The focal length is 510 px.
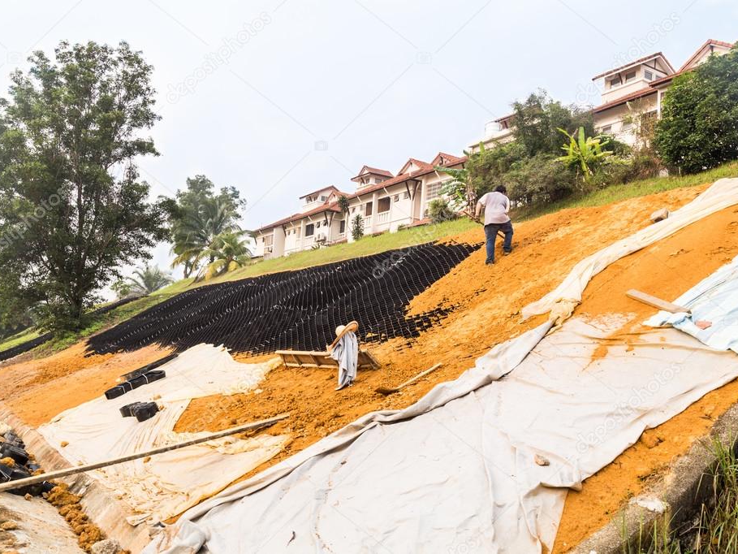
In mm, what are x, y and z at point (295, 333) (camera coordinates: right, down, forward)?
(-1235, 946, 8593)

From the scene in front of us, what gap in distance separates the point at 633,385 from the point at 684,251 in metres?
2.54

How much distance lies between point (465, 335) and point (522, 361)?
1.64 metres

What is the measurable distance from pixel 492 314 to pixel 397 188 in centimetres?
2064

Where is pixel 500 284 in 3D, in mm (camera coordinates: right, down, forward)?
(1935, 113, 7458)

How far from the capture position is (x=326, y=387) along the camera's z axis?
5.83 metres

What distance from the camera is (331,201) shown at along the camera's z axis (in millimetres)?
33626

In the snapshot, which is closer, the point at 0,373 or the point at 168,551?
the point at 168,551

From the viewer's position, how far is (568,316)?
5290 millimetres

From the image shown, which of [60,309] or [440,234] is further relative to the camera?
[60,309]

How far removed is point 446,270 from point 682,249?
421 cm

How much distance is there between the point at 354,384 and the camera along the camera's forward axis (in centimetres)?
573

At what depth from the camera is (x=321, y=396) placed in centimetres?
560

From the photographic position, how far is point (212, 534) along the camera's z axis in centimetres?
341

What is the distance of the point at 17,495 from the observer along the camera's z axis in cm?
482

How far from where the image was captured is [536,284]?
6.78m

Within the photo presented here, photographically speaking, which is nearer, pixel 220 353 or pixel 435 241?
pixel 220 353

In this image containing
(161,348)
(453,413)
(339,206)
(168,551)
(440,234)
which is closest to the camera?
(168,551)

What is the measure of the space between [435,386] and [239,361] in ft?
14.1

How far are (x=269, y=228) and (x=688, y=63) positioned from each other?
2578 cm

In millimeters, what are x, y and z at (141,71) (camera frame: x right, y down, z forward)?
(-8708, -7894, 19781)

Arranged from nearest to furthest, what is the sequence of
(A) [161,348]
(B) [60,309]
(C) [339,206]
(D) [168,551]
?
(D) [168,551] → (A) [161,348] → (B) [60,309] → (C) [339,206]

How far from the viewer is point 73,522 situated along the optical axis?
15.3ft
